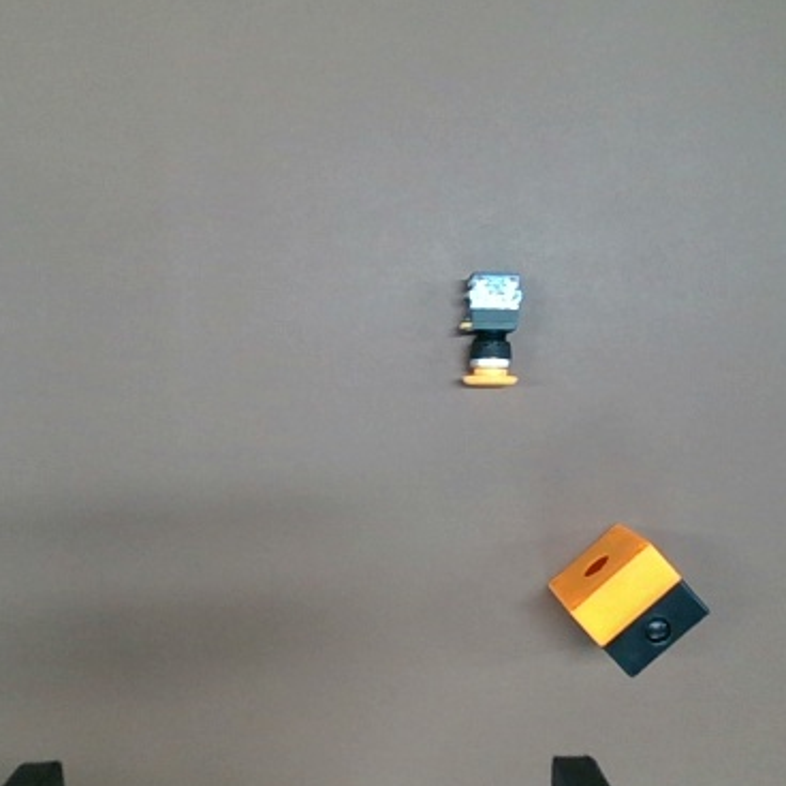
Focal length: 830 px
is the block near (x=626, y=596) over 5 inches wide no
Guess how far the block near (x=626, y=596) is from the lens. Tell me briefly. Estimated at 21.8 inches.
